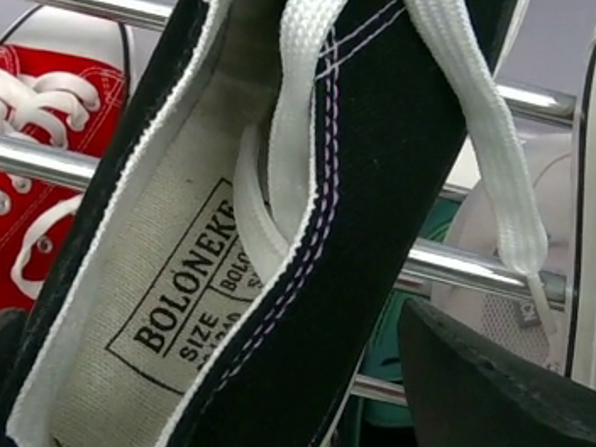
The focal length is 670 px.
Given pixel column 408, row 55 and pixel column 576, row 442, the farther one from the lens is pixel column 408, row 55.
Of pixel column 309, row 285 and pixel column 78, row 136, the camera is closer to pixel column 309, row 285.
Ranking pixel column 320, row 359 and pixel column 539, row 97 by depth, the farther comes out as pixel column 539, row 97.
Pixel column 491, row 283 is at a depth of 6.9 inches.
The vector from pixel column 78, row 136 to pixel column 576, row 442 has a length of 10.3 inches.
